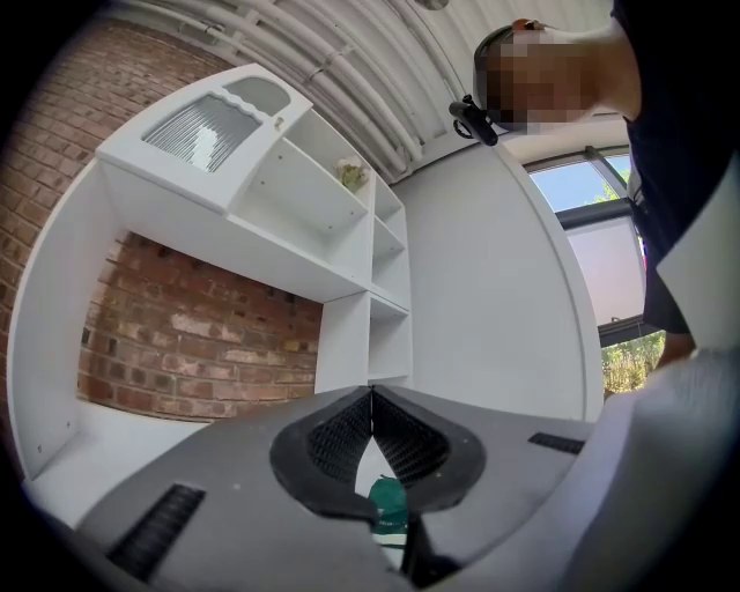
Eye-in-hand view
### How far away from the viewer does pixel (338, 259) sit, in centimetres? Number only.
67.9

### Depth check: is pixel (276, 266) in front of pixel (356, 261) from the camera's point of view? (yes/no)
Yes.

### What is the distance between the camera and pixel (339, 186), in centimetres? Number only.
54.7

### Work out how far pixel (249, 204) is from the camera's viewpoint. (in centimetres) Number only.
50.5

